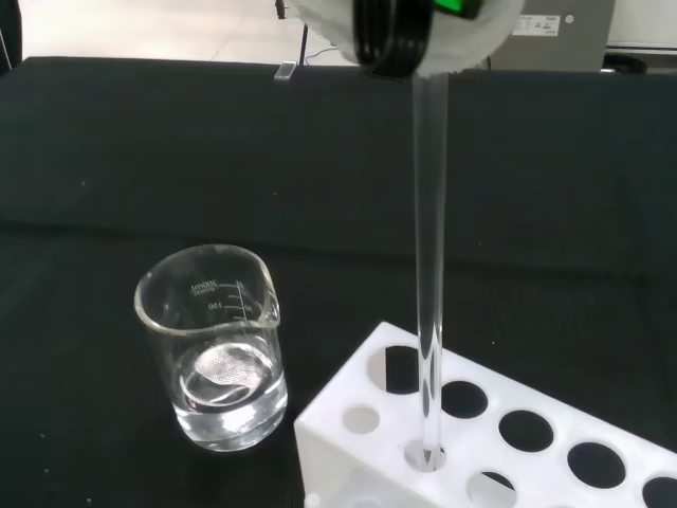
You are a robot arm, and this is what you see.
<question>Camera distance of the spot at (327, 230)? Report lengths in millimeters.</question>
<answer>The camera is 518 millimeters from the spot at (327, 230).</answer>
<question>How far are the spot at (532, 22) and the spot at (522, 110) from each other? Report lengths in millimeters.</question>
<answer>About 1562 millimeters.</answer>
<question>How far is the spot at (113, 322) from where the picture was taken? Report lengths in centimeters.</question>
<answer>Around 45.0 centimeters.</answer>
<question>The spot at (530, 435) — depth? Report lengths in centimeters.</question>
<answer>Estimated at 26.8 centimeters.</answer>
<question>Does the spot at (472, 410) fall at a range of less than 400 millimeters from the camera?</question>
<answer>yep</answer>
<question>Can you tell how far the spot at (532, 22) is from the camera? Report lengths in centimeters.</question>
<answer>I'd say 204.1 centimeters.</answer>
